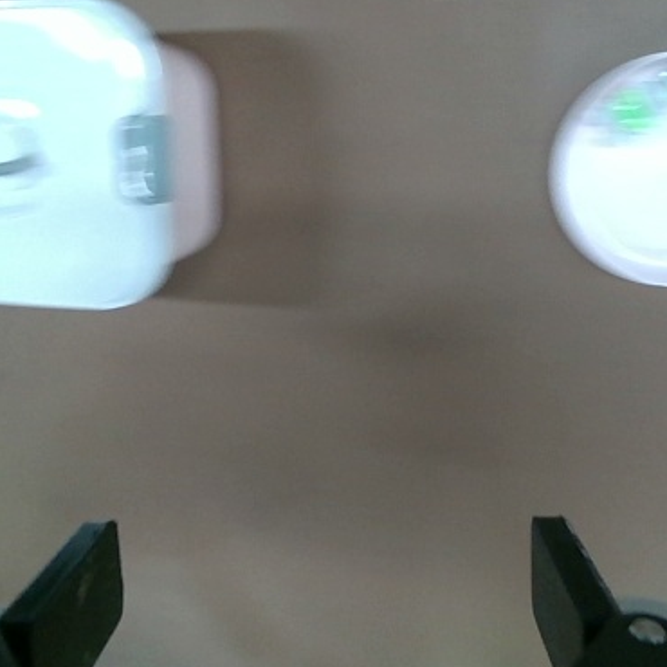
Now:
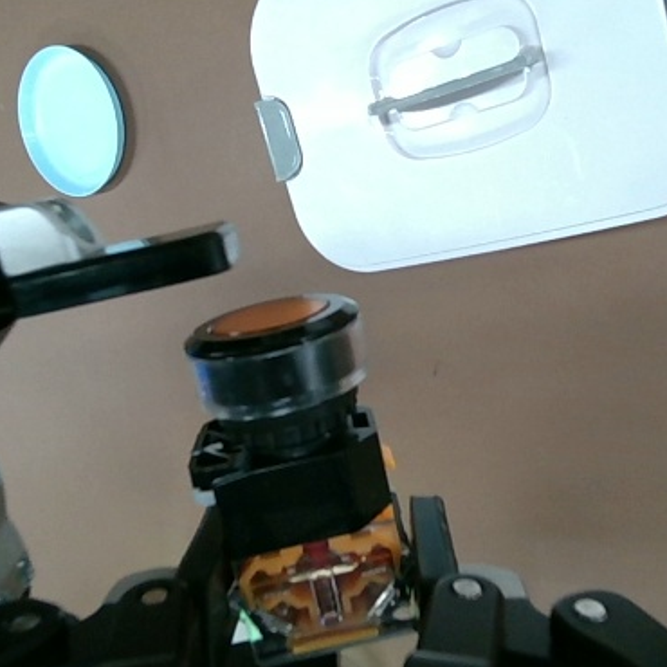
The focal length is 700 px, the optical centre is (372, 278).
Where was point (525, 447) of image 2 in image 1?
[60, 459]
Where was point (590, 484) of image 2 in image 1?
[106, 497]
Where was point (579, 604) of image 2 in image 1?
on the gripper
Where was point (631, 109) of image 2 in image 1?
[94, 225]
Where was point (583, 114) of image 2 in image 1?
[62, 217]
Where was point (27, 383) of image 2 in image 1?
out of view
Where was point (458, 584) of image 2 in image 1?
on the gripper
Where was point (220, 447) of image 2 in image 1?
moved
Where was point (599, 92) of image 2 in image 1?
[74, 205]
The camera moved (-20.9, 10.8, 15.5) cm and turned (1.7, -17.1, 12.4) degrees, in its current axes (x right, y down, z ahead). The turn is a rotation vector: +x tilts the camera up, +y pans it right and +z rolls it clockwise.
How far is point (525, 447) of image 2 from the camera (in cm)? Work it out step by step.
Match in image 1: (60, 459)
Lens distortion: small
Without the rotation = (60, 459) rotated by (-1.7, 17.1, -12.4) degrees = (328, 505)
Shift in x = 328 − 525 = -197 px
Pixels from centre = 328 − 372 = -44 px
Depth = (focal length × move right − pixels from centre × move ahead) / shift = (700 × (-20.9) − (-44) × 15.5) / (-197) = (-14630 − (-682)) / (-197) = -13948 / (-197) = 70.8 cm
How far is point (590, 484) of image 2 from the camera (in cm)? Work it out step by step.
Match in image 1: (106, 497)
Lens distortion: small
Without the rotation = (106, 497) rotated by (-1.7, 17.1, -12.4) degrees = (375, 535)
Shift in x = 375 − 590 = -215 px
Pixels from centre = 375 − 372 = 3 px
Depth = (focal length × move right − pixels from centre × move ahead) / shift = (700 × (-20.9) − 3 × 15.5) / (-215) = (-14630 − 46.5) / (-215) = -14676.5 / (-215) = 68.3 cm
